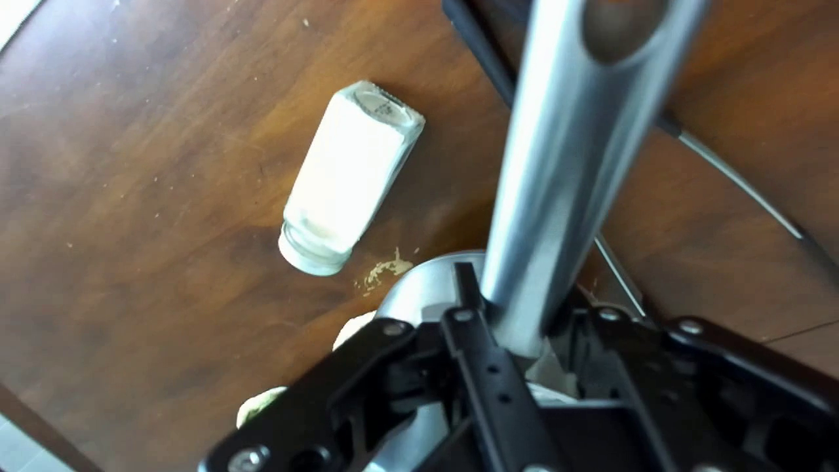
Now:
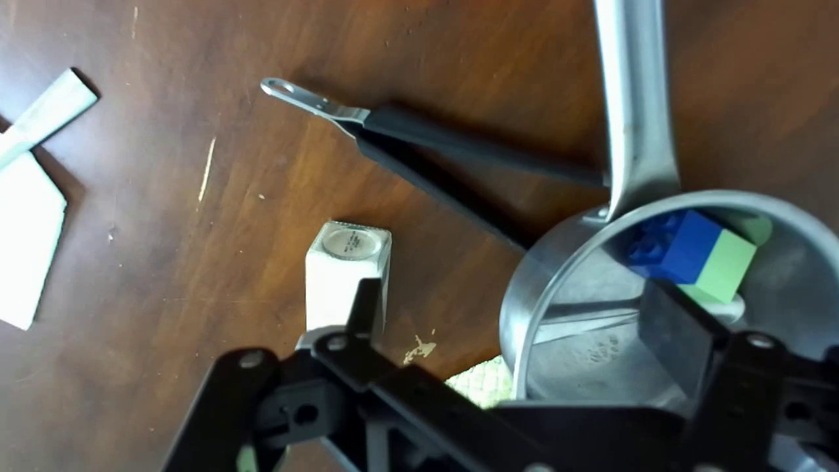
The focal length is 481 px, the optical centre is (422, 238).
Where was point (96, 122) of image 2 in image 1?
out of view
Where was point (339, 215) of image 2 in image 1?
[379, 79]
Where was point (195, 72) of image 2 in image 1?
out of view
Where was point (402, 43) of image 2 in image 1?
out of view
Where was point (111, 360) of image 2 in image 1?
[58, 148]
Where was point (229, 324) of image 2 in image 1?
[206, 158]
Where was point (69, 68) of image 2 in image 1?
out of view
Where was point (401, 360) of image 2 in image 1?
[368, 271]
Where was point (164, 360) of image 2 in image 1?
[117, 172]
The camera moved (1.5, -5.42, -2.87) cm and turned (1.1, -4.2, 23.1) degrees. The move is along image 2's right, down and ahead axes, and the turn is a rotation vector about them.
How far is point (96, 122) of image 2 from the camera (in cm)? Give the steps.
Match in image 1: out of view, so can't triangulate
Estimated depth ≈ 27.4 cm
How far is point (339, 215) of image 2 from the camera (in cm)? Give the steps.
Match in image 1: (379, 79)
Lens distortion: small
With the camera's turn undone = (379, 79) rotated by (-1.1, 4.2, -23.1) degrees = (357, 112)
Shift in y = 112 − 215 = -103 px
Pixels from centre = 112 − 238 = -126 px
Depth = (focal length × move down − pixels from centre × move ahead) / shift = (481 × (-5.42) − (-126) × (-2.87)) / (-103) = (-2607.02 − 361.62) / (-103) = -2968.64 / (-103) = 28.8 cm
